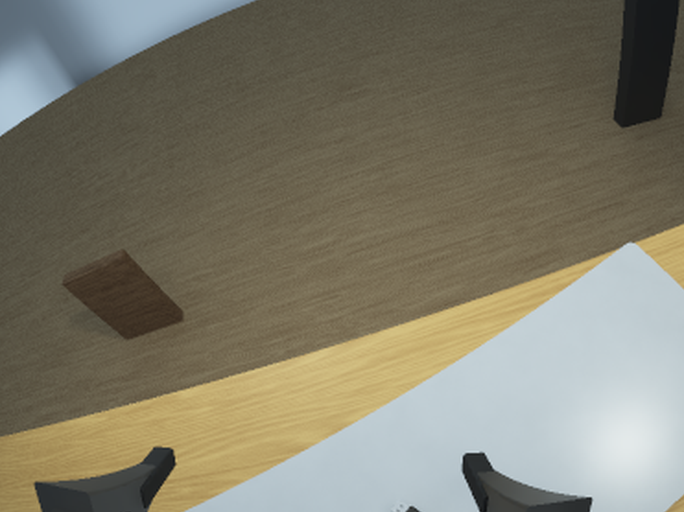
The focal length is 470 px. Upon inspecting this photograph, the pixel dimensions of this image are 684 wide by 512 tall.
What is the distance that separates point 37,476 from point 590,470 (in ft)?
2.10

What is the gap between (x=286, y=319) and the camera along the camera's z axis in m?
1.59

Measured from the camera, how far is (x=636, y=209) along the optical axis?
1463 millimetres

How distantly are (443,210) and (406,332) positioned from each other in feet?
4.24

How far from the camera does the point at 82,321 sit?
1891 mm

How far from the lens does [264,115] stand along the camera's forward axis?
2478 millimetres

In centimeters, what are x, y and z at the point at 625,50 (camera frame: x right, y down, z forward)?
(110.0, -81.7, 147.0)

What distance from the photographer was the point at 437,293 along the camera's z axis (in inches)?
58.64

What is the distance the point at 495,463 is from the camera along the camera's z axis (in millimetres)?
363

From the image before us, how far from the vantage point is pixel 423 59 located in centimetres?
242.1

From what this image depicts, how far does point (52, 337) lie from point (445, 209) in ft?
6.05

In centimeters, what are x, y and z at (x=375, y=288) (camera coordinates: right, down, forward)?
(11.2, 10.9, 157.1)

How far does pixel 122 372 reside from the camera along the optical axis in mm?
1643

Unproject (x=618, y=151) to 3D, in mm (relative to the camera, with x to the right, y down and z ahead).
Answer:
(1127, -439, 1650)

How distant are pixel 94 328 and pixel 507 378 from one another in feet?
6.25

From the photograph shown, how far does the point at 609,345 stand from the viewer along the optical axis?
0.40 metres
